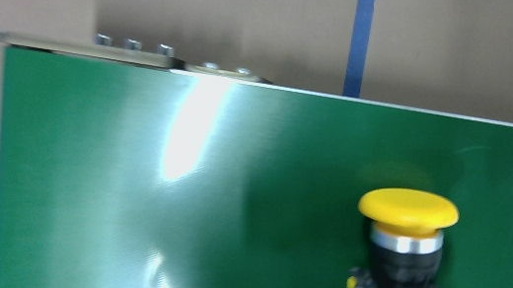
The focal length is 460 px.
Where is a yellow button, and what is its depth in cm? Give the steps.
Pixel: (403, 212)
Edges: (359, 206), (456, 218)
Size in the image = sqrt((456 - 359)^2 + (218 - 206)^2) = 98 px
Physical size ≈ 4.3 cm
Distance from the camera = focal length * physical size / size in the image = 460 * 4.3 / 98 = 20.2 cm
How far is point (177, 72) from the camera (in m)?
0.207
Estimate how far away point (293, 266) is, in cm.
21.7
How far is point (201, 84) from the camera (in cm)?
20.7
